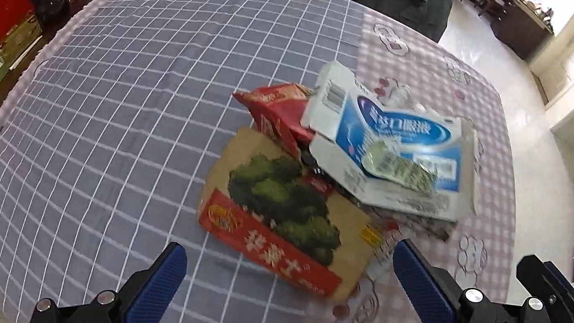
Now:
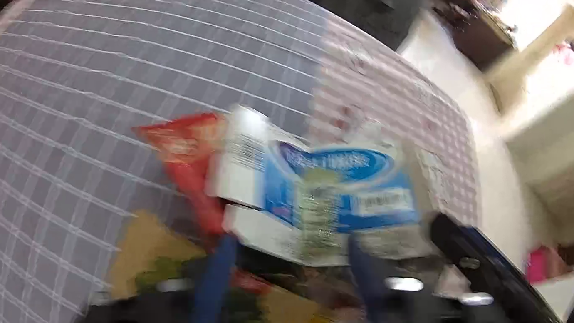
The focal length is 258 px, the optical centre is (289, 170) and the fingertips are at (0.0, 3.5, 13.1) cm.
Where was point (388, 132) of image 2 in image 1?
[420, 98]
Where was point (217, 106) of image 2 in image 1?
[280, 78]
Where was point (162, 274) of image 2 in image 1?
[255, 167]
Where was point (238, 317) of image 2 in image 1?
[304, 211]
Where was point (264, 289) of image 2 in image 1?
[328, 191]
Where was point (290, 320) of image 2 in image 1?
[346, 226]
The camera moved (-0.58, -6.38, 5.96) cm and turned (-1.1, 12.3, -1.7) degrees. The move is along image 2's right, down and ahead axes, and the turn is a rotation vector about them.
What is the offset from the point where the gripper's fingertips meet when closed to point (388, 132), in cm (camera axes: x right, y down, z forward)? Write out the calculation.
In image 1: (420, 98)
Lens distortion: too large to triangulate
Depth by eye ≈ 33.1 cm
Right of the camera ≈ 13.6 cm
Down from the camera ≈ -5.3 cm
From the fingertips = (right, down, depth) − fingertips = (13.6, -5.3, 33.1) − (0.0, 3.5, 13.1) = (13.6, -8.8, 20.0) cm
Between the fingers? no
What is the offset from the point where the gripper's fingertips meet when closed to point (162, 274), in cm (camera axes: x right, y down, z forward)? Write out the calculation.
In image 1: (255, 167)
Lens distortion: too large to triangulate
Depth by eye ≈ 13.6 cm
Right of the camera ≈ -7.8 cm
Down from the camera ≈ 6.4 cm
From the fingertips = (right, down, depth) − fingertips = (-7.8, 6.4, 13.6) − (0.0, 3.5, 13.1) = (-7.8, 2.9, 0.5) cm
Between the fingers? no
